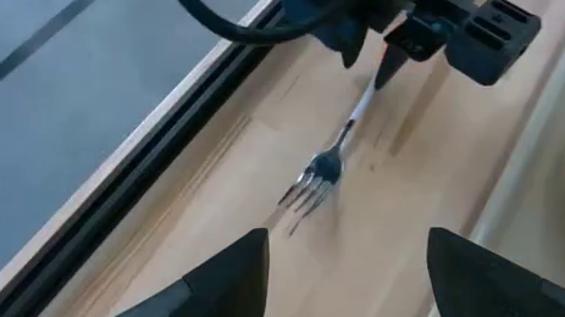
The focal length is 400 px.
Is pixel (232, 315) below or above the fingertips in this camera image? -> below
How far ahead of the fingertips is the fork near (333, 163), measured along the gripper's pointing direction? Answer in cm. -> approx. 19cm
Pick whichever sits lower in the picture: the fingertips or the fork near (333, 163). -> the fingertips
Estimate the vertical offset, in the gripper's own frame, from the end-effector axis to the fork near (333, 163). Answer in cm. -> down: 4cm
